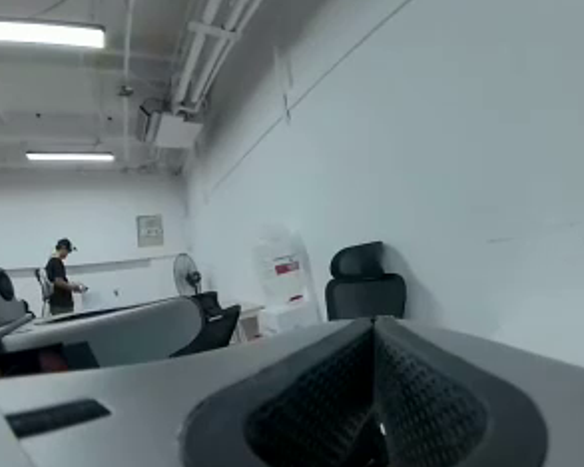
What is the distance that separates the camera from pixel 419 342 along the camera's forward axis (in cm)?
9.1

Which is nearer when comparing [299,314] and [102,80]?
[299,314]

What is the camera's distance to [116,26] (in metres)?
2.767

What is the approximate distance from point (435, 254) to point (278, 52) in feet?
6.717

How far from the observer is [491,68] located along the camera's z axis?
0.786 meters

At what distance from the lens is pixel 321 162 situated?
1.820 m

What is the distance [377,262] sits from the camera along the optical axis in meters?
1.381

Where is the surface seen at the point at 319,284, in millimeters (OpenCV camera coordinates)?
(177, 338, 2015)

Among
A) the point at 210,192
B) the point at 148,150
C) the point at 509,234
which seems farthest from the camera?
the point at 148,150

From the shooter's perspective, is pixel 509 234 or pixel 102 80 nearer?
pixel 509 234

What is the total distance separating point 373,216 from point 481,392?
144.6 centimetres

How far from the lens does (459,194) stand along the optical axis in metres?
1.005

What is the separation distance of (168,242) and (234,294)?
122.36 inches

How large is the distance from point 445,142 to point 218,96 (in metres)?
3.589

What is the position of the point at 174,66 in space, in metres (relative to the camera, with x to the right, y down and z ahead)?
(-1.494, -1.892, 3.259)

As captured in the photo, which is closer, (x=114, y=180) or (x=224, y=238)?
(x=224, y=238)

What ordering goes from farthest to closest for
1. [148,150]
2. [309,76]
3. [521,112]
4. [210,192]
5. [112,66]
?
[148,150] → [210,192] → [112,66] → [309,76] → [521,112]

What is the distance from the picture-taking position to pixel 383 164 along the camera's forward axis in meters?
1.346

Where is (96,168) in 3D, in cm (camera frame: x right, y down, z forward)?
(-404.7, -114.7, 584.9)

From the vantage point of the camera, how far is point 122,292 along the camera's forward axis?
5.806m

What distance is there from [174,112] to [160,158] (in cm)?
256.7

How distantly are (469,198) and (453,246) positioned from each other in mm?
205

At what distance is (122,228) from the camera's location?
6004 mm
